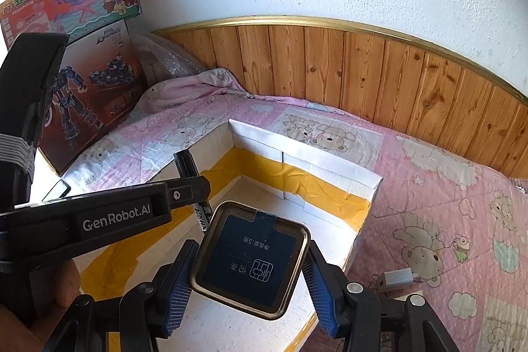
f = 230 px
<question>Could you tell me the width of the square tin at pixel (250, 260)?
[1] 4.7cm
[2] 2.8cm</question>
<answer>[1]</answer>
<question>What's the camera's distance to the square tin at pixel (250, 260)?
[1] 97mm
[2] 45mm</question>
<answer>[1]</answer>
